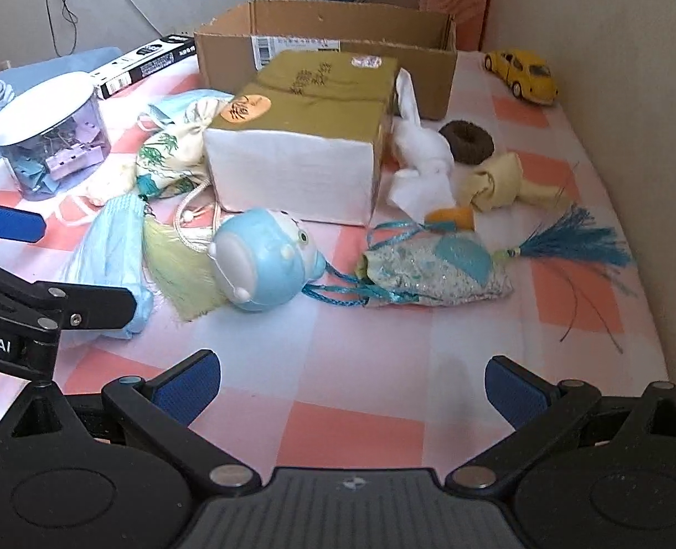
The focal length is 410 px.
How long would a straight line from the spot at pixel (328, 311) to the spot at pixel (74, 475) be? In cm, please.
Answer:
15.4 cm.
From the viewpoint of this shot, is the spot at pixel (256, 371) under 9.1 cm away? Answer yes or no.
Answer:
No.
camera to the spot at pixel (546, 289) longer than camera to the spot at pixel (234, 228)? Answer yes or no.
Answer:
Yes.
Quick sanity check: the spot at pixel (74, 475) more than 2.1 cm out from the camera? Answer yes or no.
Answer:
Yes.
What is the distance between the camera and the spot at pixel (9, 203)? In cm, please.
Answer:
27.0 cm.
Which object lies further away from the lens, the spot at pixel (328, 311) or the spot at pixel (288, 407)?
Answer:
The spot at pixel (328, 311).
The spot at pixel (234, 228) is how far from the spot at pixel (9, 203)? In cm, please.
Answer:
26.3 cm.
